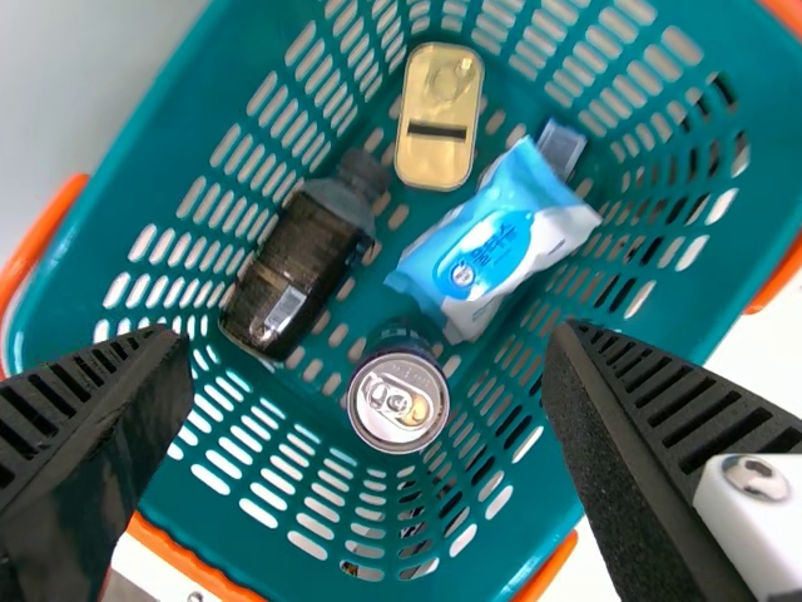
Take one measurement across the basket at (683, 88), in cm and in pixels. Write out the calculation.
Physical size ≈ 31.2 cm
Edge pixels: (20, 301), (747, 301)
Size in pixels = 747 - 20 = 727 px
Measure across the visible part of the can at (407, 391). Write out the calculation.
Physical size ≈ 5.3 cm
Edge pixels: (356, 369), (447, 409)
Size in pixels = √((447 - 356)² + (409 - 369)²) = 99 px
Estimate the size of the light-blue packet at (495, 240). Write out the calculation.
Physical size ≈ 14.0 cm
Edge pixels: (421, 307), (562, 181)
Size in pixels = √((562 - 421)² + (307 - 181)²) = 189 px
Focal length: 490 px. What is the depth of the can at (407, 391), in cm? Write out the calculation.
Depth = focal length · physical size / size in pixels = 490 · 5.3 / 99 = 26.2 cm
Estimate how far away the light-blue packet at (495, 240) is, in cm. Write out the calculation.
Depth = focal length · physical size / size in pixels = 490 · 14.0 / 189 = 36.3 cm
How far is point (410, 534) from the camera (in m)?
0.306
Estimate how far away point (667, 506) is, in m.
0.067
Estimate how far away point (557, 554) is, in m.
0.214
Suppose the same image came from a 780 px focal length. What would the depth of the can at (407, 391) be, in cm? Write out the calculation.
Depth = focal length · physical size / size in pixels = 780 · 5.3 / 99 = 41.8 cm
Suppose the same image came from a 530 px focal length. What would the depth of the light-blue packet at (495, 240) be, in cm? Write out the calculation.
Depth = focal length · physical size / size in pixels = 530 · 14.0 / 189 = 39.3 cm
